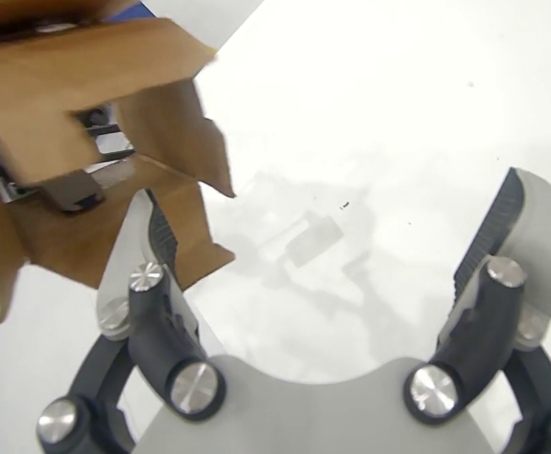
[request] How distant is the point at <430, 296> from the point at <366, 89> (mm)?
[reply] Best guess: 281 mm.
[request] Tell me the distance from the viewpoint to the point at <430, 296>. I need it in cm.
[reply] It's about 29.8 cm away.
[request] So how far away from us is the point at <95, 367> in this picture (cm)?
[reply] Depth: 8.6 cm.
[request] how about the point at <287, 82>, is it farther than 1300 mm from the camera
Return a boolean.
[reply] false
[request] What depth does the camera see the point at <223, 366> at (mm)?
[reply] That's 69 mm.
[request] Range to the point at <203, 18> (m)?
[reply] Roughly 2.319 m from the viewpoint.
